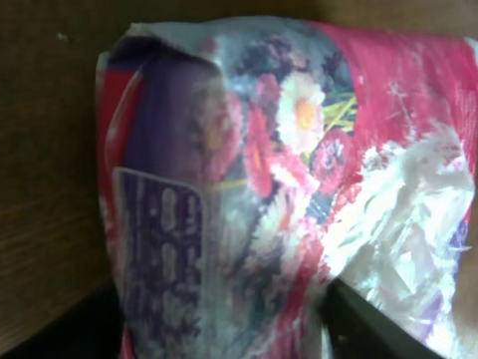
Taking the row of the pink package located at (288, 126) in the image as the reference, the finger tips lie below it.
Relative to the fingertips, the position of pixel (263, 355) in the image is lower.
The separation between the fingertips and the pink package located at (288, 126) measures 5.5 centimetres.
